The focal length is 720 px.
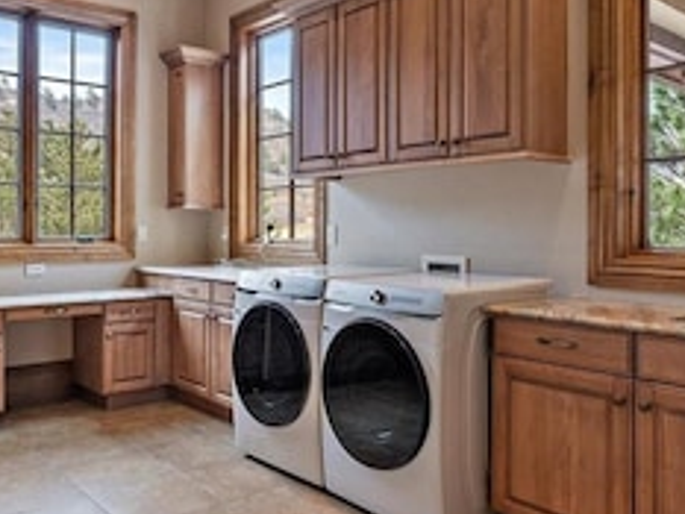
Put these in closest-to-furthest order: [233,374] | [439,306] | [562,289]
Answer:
[439,306] < [562,289] < [233,374]

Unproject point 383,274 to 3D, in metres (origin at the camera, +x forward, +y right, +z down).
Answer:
(3.56, 0.19, 0.07)

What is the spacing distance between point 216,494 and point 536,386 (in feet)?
4.90

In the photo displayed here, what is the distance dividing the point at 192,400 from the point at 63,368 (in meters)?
0.94

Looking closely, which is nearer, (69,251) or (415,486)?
(415,486)

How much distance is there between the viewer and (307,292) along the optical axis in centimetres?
330

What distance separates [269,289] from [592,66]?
5.76 feet

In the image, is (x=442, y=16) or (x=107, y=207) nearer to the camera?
(x=442, y=16)

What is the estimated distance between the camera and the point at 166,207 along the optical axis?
17.5 feet

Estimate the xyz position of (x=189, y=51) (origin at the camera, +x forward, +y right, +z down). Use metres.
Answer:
(5.10, -1.12, -1.50)

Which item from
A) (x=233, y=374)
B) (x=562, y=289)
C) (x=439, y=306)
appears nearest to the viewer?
(x=439, y=306)

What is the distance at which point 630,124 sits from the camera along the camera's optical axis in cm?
303

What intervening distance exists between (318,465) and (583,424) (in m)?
1.25

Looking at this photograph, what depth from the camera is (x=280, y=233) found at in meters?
5.04

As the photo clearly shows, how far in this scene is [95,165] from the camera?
16.6 ft

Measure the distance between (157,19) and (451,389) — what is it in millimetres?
3809

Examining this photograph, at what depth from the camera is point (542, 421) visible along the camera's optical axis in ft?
8.71

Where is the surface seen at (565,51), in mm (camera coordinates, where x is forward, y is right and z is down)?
(3137, 944, -893)

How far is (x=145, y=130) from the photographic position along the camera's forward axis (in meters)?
5.19

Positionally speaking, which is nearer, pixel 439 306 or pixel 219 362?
pixel 439 306

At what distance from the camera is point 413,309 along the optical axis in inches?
110

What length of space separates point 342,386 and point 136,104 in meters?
2.98

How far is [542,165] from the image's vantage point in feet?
10.8
